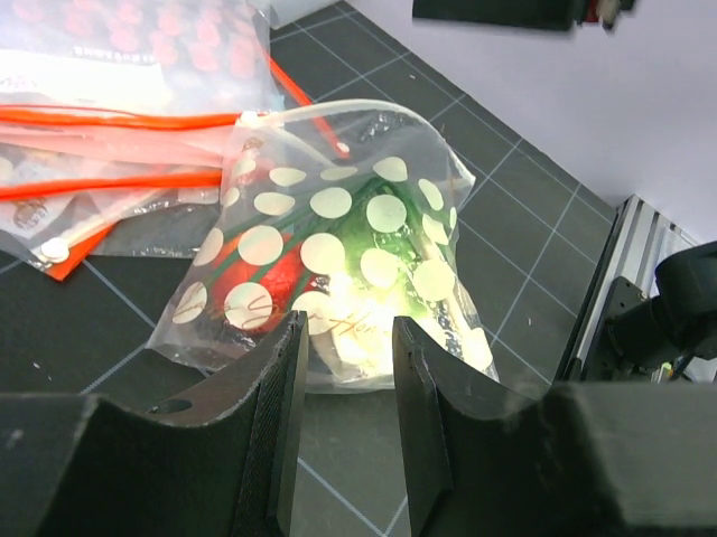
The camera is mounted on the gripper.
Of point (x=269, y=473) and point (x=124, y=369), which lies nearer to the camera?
Point (x=269, y=473)

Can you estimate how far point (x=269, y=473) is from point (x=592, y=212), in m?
0.648 meters

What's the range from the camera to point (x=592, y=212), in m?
0.618 meters

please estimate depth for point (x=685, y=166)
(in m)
0.611 meters

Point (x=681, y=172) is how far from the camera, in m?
0.617 meters

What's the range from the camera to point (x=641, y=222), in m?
0.643 meters

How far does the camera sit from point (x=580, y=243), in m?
0.568 meters

